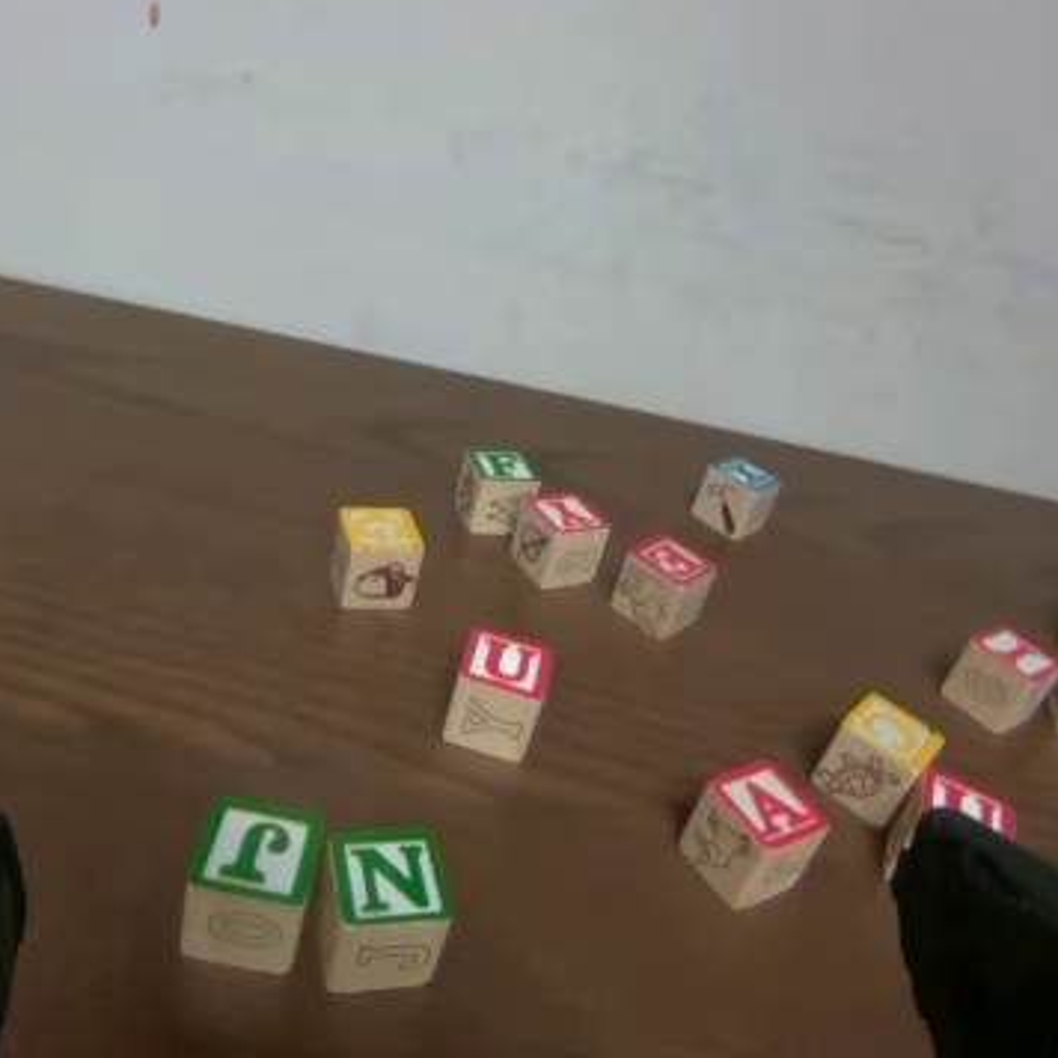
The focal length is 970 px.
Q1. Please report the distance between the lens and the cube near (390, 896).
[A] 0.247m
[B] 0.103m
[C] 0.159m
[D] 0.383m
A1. [A] 0.247m

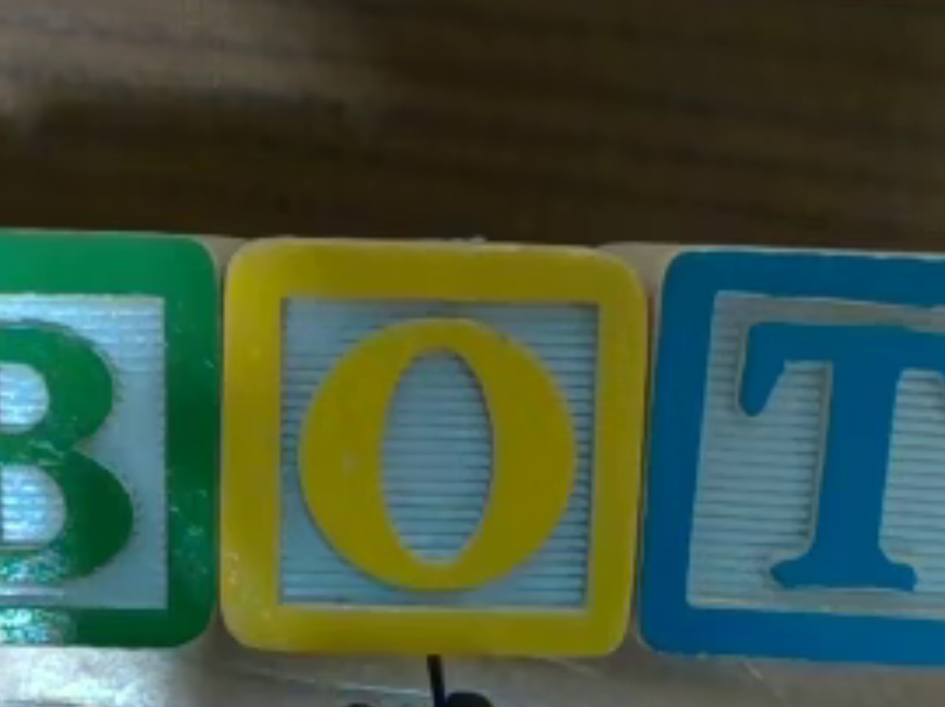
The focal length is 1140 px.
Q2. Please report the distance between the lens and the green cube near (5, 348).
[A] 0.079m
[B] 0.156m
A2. [A] 0.079m

